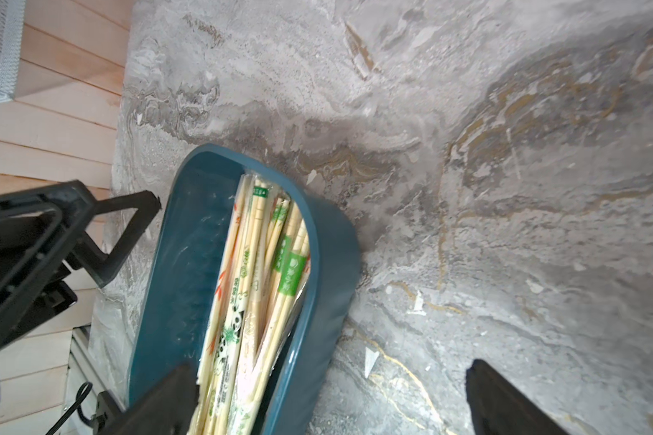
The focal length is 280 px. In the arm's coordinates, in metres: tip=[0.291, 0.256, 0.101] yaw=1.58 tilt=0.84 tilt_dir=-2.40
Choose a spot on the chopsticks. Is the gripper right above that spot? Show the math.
Chopsticks: pixel (253, 296)
Where the gripper would land: (427, 325)
Error right in the picture ≈ -0.124 m
Error up in the picture ≈ 0.009 m
Picture right, in the arm's axes = (cos(yaw), sin(yaw)) = (cos(1.58), sin(1.58)) = (-0.009, 1.000)
Picture up, in the arm's axes = (-sin(yaw), cos(yaw)) = (-1.000, -0.009)
Move = error right · picture right + error up · picture up = -0.124 · (-0.009, 1.000) + 0.009 · (-1.000, -0.009) = (-0.008, -0.124) m
New position = tip + move = (0.291, 0.256) + (-0.008, -0.124) = (0.283, 0.132) m
Distance to move = √((-0.008)² + (-0.124)²) = 0.124 m
Lined up (within 0.02 m)? 0.124 ≥ 0.02, so no
